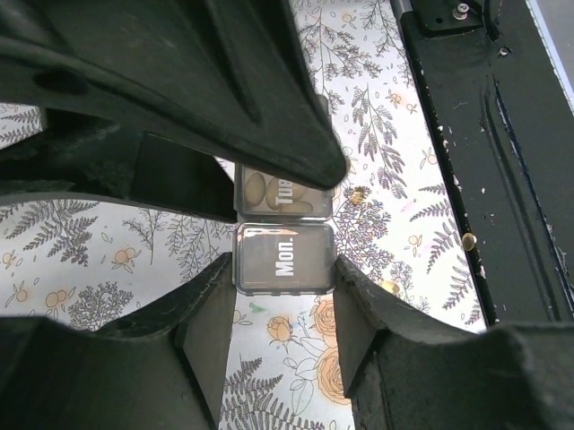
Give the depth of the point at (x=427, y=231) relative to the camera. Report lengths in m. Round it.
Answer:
0.28 m
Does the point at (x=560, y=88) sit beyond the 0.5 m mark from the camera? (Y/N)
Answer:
N
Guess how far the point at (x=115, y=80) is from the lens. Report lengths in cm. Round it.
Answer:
7 cm
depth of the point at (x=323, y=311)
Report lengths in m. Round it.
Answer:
0.27 m
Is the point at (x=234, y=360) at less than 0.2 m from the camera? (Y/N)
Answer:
N
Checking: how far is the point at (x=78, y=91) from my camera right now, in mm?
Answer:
67 mm
